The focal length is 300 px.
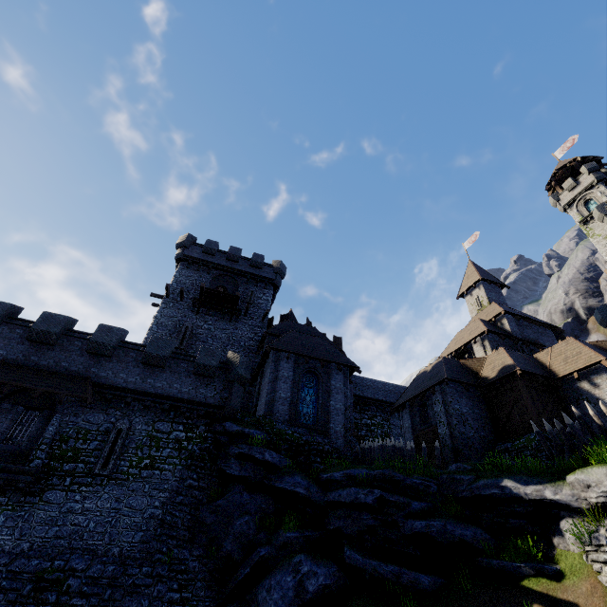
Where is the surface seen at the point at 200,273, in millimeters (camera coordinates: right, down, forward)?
(-10421, -3025, 30734)

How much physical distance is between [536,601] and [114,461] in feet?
58.8

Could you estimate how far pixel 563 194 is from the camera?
47.0 m

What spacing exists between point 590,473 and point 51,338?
25.1 m

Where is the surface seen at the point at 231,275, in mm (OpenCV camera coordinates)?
(-7498, -2930, 31781)

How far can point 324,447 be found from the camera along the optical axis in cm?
1858

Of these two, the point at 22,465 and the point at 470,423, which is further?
the point at 470,423

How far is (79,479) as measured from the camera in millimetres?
14555

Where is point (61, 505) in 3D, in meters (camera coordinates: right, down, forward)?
(-11.06, 9.20, 13.85)

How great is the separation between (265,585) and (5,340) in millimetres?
17994

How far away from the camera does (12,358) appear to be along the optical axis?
1620 cm

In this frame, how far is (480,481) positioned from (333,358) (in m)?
11.9

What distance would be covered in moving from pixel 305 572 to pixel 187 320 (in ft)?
68.1

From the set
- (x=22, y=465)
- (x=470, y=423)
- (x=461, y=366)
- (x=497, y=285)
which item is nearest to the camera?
(x=22, y=465)

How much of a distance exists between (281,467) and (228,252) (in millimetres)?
22394

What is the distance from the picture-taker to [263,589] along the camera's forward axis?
12391 mm

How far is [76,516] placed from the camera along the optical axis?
13.8 meters

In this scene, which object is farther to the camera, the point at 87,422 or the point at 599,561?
the point at 87,422

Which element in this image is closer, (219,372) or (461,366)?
(219,372)

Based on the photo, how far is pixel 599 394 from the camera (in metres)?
17.7

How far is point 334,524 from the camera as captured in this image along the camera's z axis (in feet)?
45.1

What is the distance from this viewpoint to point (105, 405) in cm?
1658

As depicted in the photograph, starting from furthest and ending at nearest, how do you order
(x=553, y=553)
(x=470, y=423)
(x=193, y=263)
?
(x=193, y=263) → (x=470, y=423) → (x=553, y=553)
